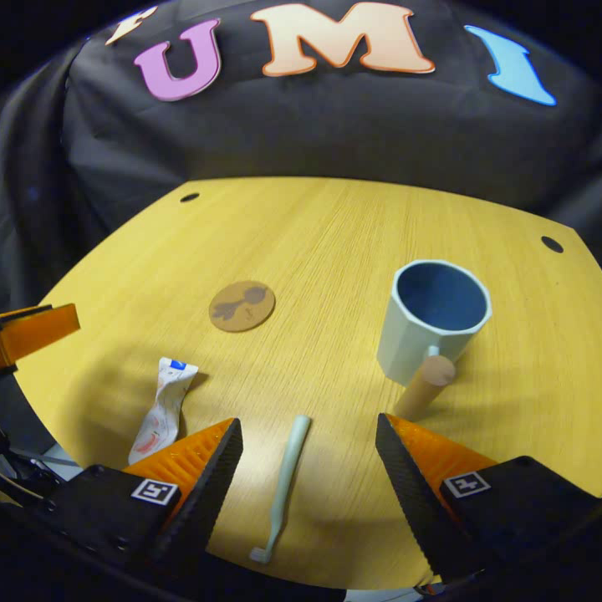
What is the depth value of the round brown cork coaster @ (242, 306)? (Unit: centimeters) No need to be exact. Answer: 31 cm.
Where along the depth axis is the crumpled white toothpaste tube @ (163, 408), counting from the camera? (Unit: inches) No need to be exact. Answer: 8 in.
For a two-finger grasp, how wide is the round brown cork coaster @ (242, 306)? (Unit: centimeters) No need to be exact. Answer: 8 cm.
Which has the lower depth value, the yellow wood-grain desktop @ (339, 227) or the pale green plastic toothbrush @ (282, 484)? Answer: The pale green plastic toothbrush.
